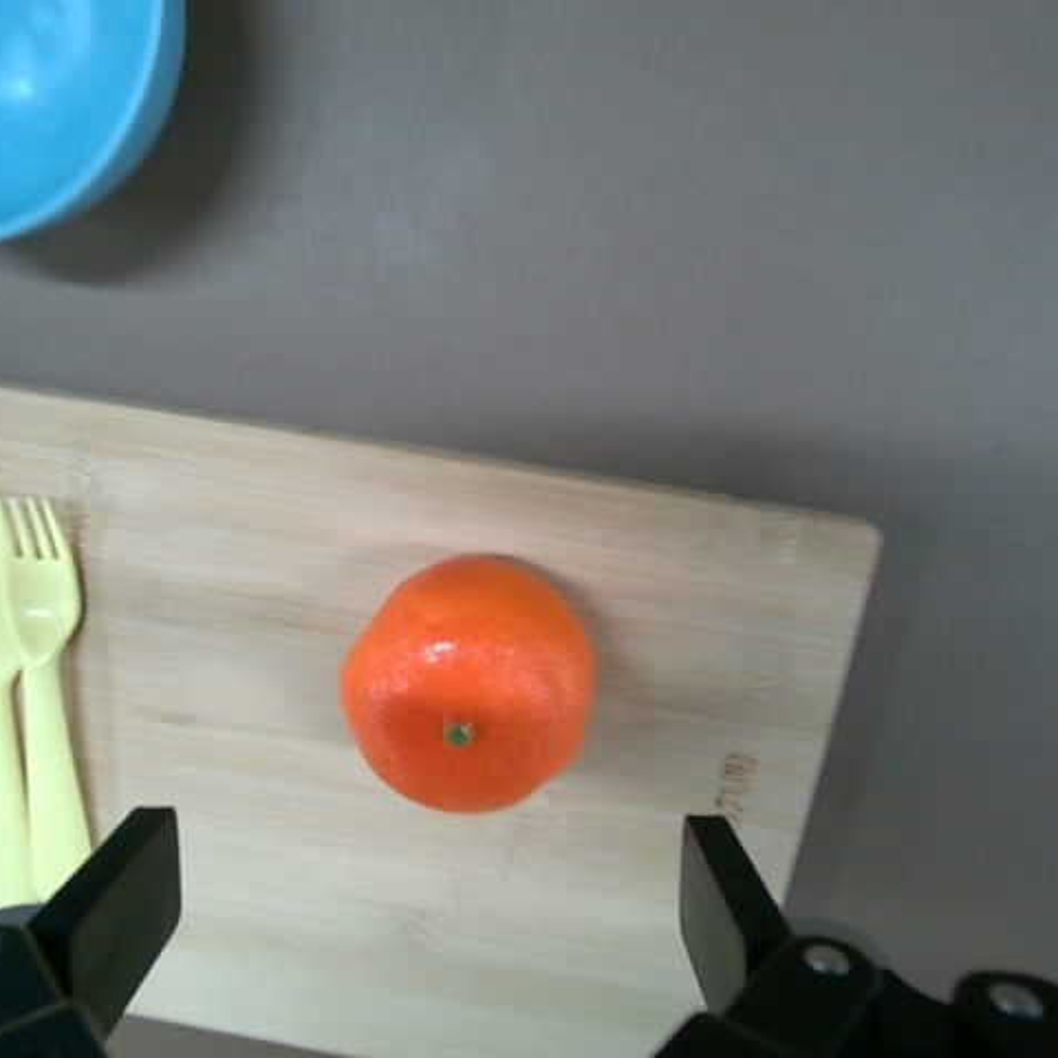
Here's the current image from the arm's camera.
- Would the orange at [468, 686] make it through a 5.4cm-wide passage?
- No.
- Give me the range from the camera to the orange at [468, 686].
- 23.5cm.
